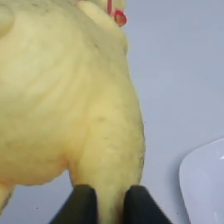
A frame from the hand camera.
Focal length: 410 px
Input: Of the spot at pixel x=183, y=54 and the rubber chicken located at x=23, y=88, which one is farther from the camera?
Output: It would be the spot at pixel x=183, y=54.
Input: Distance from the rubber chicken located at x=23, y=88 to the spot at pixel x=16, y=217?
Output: Somewhere around 40.1 centimetres.
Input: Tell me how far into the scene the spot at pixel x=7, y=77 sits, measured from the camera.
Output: About 11.2 centimetres.
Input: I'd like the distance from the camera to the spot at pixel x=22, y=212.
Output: Approximately 48.4 centimetres.
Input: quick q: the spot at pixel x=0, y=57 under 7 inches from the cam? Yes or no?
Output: Yes.
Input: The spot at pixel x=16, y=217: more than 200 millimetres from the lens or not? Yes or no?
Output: Yes.
